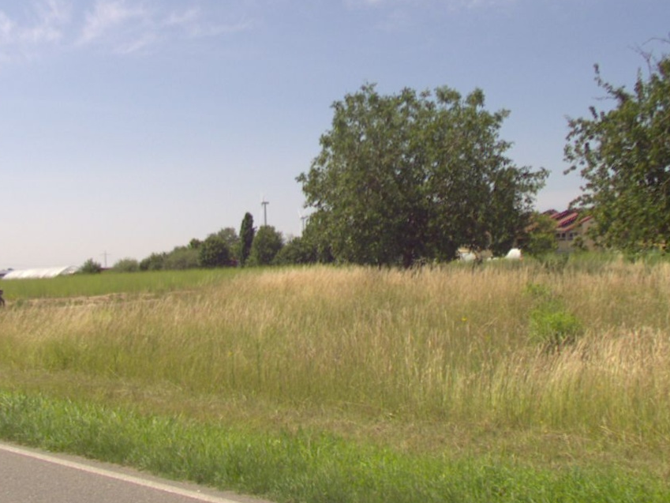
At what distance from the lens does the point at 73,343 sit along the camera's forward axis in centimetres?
1419

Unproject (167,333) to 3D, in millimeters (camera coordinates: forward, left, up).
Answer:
(15586, 3358, -1597)

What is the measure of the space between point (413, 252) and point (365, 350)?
1946cm

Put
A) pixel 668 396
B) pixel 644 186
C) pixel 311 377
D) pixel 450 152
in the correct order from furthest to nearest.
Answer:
pixel 450 152
pixel 644 186
pixel 311 377
pixel 668 396

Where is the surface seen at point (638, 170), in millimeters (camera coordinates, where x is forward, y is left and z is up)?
(23651, -8868, 2276)

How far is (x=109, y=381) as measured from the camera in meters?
12.3

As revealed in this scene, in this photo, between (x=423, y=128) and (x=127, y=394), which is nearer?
(x=127, y=394)

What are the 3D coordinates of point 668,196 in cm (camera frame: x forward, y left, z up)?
(2318, -953, 153)

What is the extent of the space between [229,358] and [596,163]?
19.0 metres

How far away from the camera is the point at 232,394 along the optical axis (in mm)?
10853

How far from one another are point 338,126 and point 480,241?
6700 mm

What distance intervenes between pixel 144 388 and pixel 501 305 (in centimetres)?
896

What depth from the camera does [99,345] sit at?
13980 mm

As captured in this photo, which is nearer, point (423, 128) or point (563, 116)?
point (563, 116)

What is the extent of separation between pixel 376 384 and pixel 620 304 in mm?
8432

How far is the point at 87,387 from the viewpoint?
1187 cm

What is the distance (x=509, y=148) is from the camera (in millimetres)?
31848

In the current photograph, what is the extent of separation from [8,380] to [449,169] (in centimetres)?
2159

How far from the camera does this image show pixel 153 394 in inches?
437

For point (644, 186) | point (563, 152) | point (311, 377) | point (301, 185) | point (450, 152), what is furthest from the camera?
point (301, 185)

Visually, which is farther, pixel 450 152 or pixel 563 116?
pixel 450 152

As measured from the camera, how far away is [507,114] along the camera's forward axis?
3083cm

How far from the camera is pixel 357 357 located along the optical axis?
1058 cm
